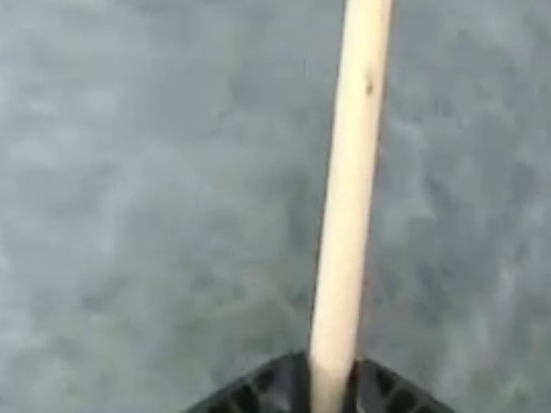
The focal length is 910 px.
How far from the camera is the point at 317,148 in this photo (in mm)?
188

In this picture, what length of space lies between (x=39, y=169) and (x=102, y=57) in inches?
1.05

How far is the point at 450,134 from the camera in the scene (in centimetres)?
18.2

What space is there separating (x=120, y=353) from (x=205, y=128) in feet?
0.163

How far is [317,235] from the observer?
186 millimetres

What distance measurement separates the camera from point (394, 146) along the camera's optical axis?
18.4cm

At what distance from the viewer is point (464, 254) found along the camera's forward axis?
179 millimetres

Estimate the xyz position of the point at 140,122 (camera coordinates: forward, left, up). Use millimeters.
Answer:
(196, 28, 17)

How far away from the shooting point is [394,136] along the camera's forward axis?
0.184 m

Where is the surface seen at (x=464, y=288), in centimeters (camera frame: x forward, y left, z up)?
(17.9, -3.8, -1.6)

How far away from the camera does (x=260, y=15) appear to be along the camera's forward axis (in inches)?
7.56

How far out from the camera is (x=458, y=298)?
17.9 cm

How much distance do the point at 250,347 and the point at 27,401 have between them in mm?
48

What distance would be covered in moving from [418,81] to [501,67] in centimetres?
1.7

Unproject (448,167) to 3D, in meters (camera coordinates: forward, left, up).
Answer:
(0.182, -0.035, 0.008)

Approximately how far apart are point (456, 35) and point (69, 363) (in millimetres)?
104

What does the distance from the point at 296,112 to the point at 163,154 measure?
29 mm

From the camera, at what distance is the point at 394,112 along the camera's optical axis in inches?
7.28
